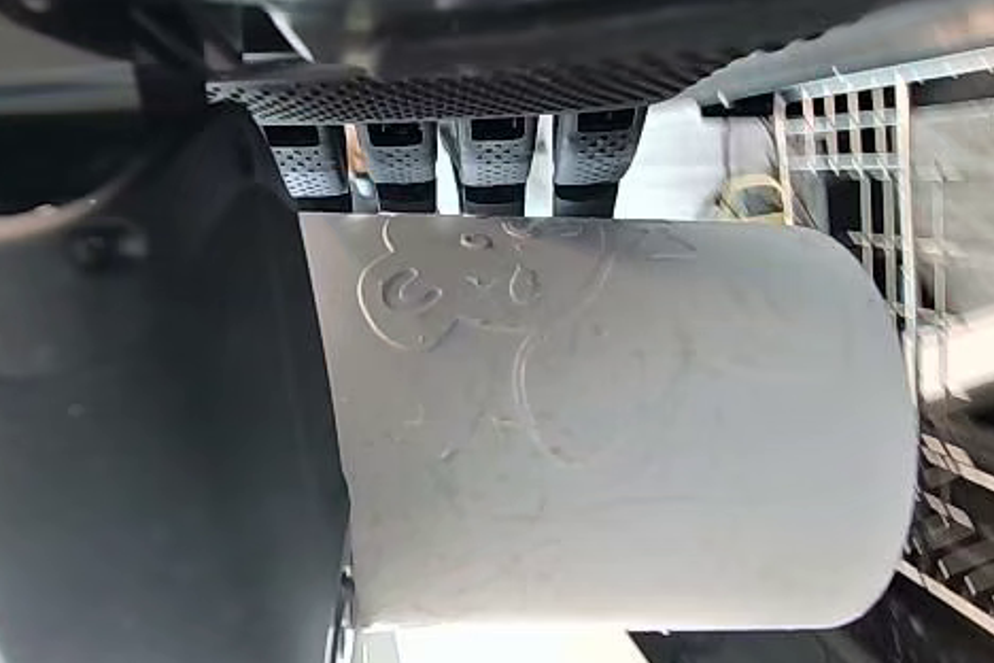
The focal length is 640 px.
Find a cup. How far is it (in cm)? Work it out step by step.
Position in the image: (595, 432)
Opposite edges: (609, 625), (612, 221)
Apparent span = √((612 − 609)² + (625 − 221)²) = 404 px
Actual span ≈ 5.9 cm
Distance from the camera = focal length × actual span ÷ apparent span = 640 × 5.9 ÷ 404 = 9.3 cm
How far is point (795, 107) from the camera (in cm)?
41.0
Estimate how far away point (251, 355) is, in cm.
5.6
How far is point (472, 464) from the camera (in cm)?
8.5
